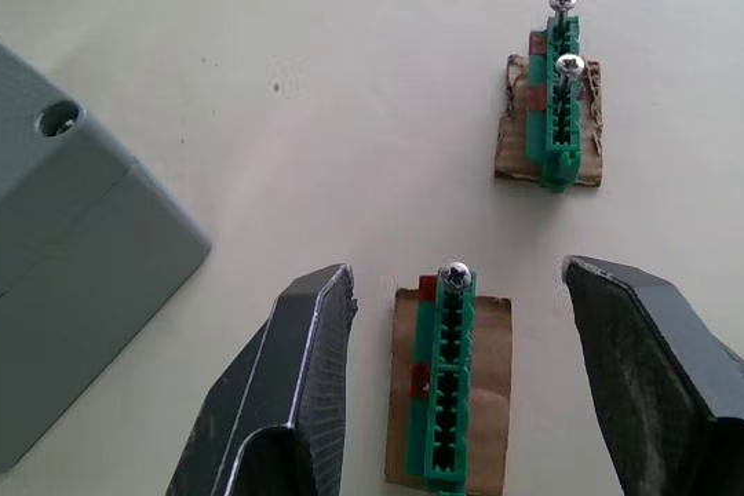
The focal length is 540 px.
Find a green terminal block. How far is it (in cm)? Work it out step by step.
Pixel: (553, 108)
Edges: (553, 17), (553, 190)
Size in pixels = 190 − 17 = 173 px
Actual size ≈ 4.6 cm
Depth = focal length × actual size / size in pixels = 540 × 4.6 / 173 = 14.4 cm
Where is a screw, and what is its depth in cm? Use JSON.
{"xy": [455, 274], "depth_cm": 11.2}
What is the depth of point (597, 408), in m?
0.087
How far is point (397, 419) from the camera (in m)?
0.117
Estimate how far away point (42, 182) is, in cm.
9.2
